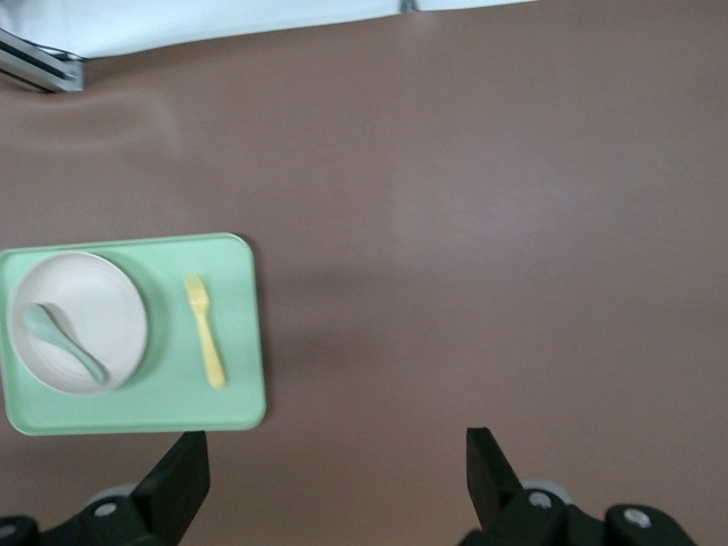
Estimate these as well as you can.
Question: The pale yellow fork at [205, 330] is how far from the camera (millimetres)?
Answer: 595 millimeters, roughly.

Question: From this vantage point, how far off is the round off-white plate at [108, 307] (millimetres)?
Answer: The camera is 604 millimeters from the round off-white plate at [108, 307].

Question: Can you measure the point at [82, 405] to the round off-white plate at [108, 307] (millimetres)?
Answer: I'd say 151 millimeters.

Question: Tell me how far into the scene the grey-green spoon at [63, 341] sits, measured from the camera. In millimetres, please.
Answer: That's 601 millimeters.

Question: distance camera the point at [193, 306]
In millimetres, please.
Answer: That's 595 millimeters.

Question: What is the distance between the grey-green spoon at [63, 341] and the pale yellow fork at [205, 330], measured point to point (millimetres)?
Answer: I get 201 millimeters.

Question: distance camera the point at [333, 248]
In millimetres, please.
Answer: About 577 millimeters.

